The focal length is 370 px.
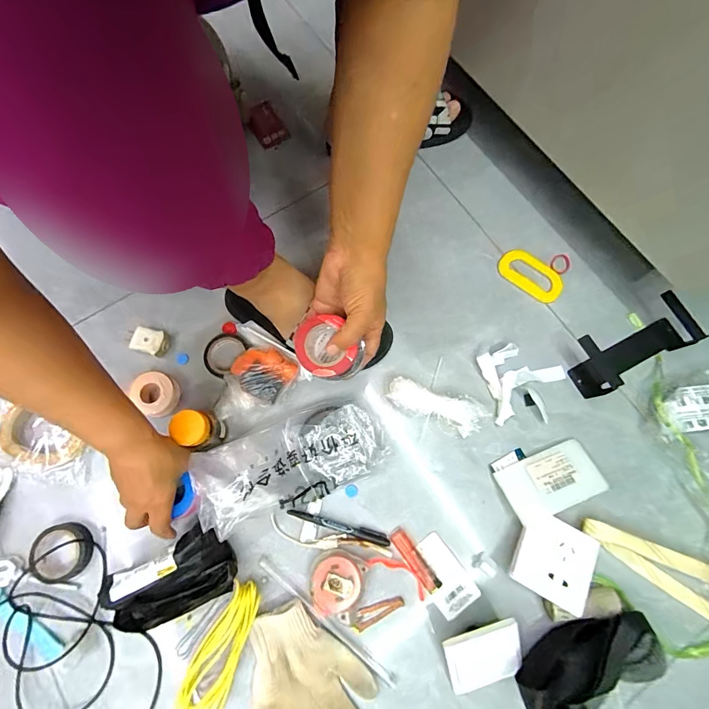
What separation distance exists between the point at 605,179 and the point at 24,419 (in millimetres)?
861

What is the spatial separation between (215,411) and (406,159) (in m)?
0.396

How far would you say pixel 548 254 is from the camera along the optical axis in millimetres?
643

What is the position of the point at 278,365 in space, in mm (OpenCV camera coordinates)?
(-105, 15, 509)

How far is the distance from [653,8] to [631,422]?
542 millimetres

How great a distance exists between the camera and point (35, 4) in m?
0.164

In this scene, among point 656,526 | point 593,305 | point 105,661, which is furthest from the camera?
point 593,305

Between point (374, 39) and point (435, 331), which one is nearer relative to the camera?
point (374, 39)

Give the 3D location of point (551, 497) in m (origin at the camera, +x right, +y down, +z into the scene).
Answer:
(0.263, 0.191, 0.492)

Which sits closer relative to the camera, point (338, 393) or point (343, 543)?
point (343, 543)

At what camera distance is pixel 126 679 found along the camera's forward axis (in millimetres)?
461

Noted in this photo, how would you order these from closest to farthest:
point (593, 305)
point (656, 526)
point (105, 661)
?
point (105, 661), point (656, 526), point (593, 305)

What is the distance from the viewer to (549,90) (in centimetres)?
58.5

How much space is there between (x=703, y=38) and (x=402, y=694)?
2.617 feet

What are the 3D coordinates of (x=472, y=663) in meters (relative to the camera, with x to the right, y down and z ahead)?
(0.138, 0.363, 0.432)

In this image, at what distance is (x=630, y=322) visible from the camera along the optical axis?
62.5 centimetres

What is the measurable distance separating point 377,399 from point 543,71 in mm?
585

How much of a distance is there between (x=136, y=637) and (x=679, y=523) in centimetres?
74.8

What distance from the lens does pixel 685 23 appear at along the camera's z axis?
406 mm

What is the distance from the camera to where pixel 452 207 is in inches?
25.62

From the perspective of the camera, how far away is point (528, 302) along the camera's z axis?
0.616 metres

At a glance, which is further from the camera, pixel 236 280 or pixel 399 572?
pixel 399 572

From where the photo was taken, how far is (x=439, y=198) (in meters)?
0.650
